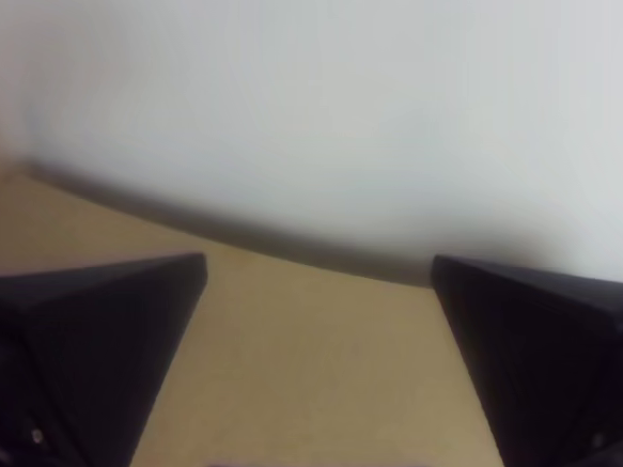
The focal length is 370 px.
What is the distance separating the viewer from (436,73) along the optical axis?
0.392 meters

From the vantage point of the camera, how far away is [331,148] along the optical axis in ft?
1.670

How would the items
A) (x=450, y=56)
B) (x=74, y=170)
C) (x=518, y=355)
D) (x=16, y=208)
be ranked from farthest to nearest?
(x=74, y=170) > (x=16, y=208) > (x=450, y=56) > (x=518, y=355)

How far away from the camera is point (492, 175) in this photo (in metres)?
0.465

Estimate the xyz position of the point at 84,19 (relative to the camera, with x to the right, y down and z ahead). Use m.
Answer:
(-0.398, -0.344, 0.461)

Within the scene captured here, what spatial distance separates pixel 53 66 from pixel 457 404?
87.4 centimetres

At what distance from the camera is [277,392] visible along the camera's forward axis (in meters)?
0.371

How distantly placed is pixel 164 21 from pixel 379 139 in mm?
358

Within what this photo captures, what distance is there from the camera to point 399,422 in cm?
34.2

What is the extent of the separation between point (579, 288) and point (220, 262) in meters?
0.483

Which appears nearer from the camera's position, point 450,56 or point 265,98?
point 450,56

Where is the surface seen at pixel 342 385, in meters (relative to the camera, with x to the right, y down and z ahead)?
(0.032, 0.167, 0.377)

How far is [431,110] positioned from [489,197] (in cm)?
16.3

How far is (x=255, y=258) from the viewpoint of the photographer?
20.14 inches

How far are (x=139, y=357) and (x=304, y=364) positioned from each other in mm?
343

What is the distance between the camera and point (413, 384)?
37.4 centimetres

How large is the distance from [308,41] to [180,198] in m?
0.406

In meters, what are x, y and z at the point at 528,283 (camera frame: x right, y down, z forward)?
(0.043, 0.012, 0.064)

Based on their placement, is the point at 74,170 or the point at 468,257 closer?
the point at 468,257

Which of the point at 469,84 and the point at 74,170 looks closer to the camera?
the point at 469,84

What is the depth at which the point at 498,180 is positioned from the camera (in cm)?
46.6

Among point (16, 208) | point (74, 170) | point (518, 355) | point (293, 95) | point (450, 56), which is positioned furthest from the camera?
point (74, 170)

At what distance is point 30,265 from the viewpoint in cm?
46.9
